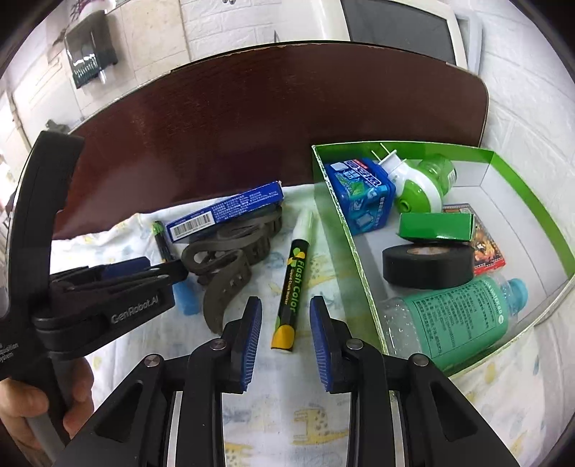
Operator: depth from camera for the spot at 286,282
Robot: 17.2 centimetres.
Operator: what's the gap in depth from the spot at 400,176 to the spot at 198,168
Robot: 3.3 centimetres.
Operator: Find the real distance, not the image one, between the spot at 198,168 and the spot at 350,141.
Robot: 16.0 centimetres.
Operator: In this picture, how far from the camera is the spot at 107,294?
Robot: 7.3 centimetres.
Operator: Find the distance between the spot at 413,109 and the camera.
Robot: 17.2 centimetres.
